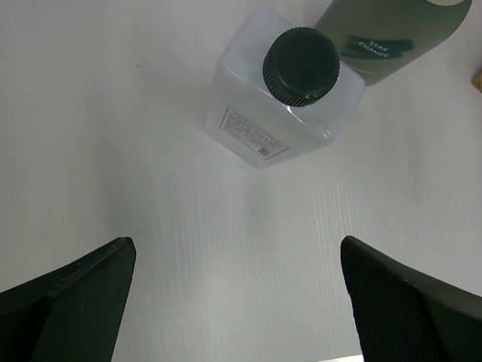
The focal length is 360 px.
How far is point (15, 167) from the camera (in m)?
0.32
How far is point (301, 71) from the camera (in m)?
0.17
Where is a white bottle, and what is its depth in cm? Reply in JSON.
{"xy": [287, 90], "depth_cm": 16.6}
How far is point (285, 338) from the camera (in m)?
0.34
